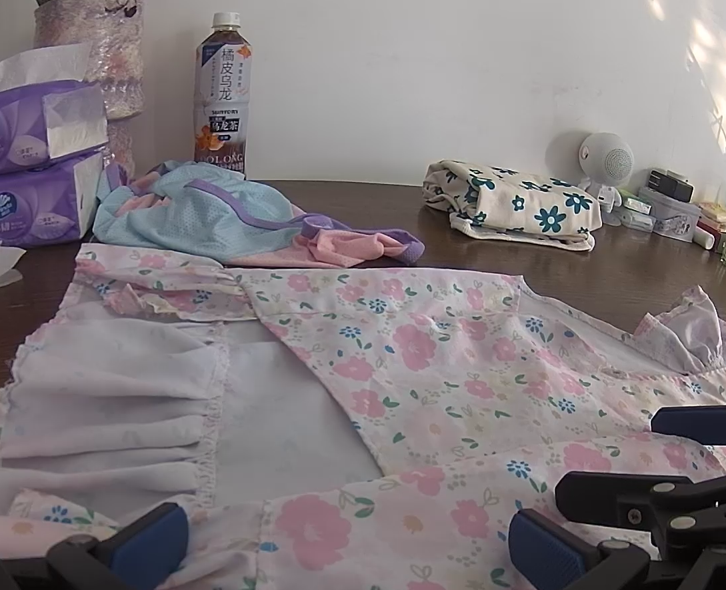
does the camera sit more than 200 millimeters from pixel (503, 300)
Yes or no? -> yes
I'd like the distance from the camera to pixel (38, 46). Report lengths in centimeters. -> 39.5 centimeters
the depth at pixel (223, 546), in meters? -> 0.127 meters
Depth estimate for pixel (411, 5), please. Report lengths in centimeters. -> 56.8 centimeters
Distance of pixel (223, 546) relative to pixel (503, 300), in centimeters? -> 25.1 centimeters
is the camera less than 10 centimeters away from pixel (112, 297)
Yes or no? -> no
